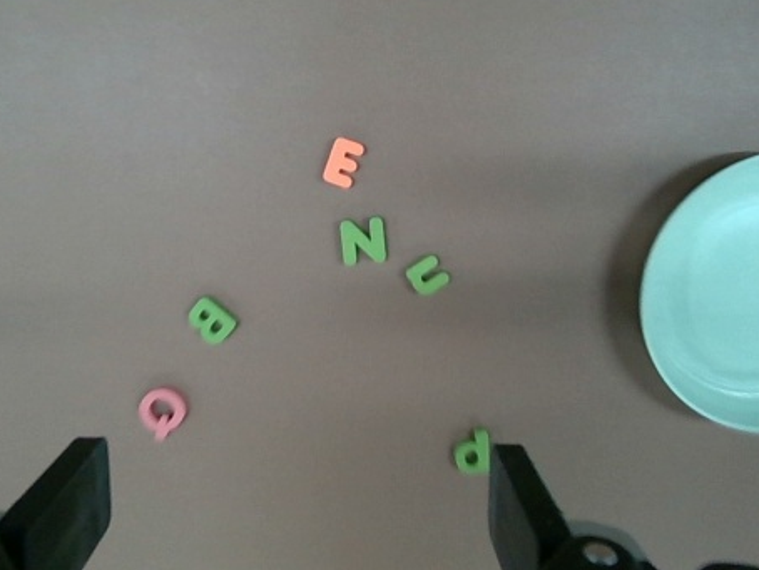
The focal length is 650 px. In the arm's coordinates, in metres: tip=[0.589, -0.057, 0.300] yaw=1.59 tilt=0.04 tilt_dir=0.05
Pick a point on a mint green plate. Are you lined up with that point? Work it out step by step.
Mint green plate: at (758, 271)
Spot straight below the gripper: (326, 263)
Error right in the picture ≈ 0.307 m
Error up in the picture ≈ -0.010 m
Picture right, in the arm's axes = (cos(yaw), sin(yaw)) = (cos(1.59), sin(1.59)) = (-0.019, 1.000)
Picture up, in the arm's axes = (-sin(yaw), cos(yaw)) = (-1.000, -0.019)
Move = error right · picture right + error up · picture up = 0.307 · (-0.019, 1.000) + (-0.010) · (-1.000, -0.019) = (0.004, 0.307) m
Goal = tip + move = (0.589, -0.057) + (0.004, 0.307) = (0.593, 0.250) m
Length of the move = √(0.004² + 0.307²) = 0.307 m
Lined up (within 0.02 m)? 0.307 ≥ 0.02, so no
